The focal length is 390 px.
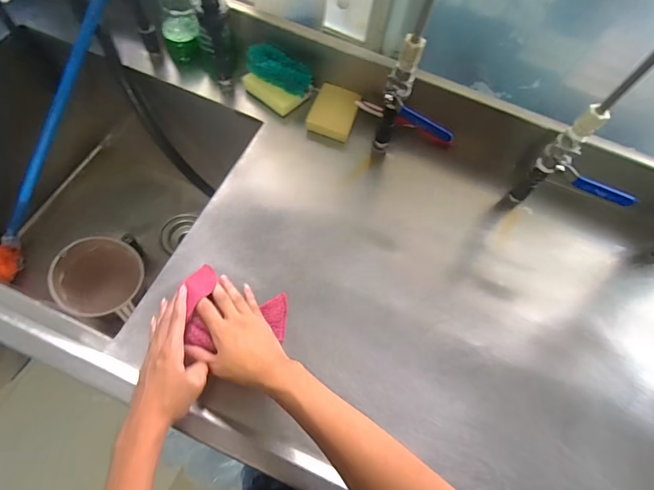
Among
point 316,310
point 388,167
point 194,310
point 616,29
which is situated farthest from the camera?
point 616,29

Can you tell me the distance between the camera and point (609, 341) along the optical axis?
0.579 m

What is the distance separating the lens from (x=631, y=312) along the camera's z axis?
0.609 meters

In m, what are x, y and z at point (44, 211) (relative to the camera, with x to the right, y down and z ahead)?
(-0.691, -0.081, 0.951)

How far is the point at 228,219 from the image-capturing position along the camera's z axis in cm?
59.9

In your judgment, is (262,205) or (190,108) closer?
(262,205)

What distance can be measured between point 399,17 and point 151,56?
456 millimetres

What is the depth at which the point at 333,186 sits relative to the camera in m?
0.657

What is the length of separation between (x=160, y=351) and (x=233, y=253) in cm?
17.7

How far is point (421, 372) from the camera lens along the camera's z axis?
1.758 feet

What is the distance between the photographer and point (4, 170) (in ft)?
2.898

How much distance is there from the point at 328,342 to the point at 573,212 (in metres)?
0.463

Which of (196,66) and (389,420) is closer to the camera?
(389,420)

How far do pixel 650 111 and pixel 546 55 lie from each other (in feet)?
1.576

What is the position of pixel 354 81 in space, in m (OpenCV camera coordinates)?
(0.049, -0.295, 0.701)

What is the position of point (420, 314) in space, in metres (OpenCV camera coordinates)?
(0.136, 0.101, 0.567)

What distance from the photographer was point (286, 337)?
0.537 meters

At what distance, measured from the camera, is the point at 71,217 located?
3.297 ft

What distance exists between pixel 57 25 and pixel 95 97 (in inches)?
7.88

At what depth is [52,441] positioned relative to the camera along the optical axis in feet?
3.983

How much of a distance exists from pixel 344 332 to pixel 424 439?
16.8cm

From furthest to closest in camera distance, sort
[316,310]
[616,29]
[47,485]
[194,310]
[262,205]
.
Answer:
[47,485] → [616,29] → [262,205] → [316,310] → [194,310]

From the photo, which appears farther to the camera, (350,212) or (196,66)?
(196,66)
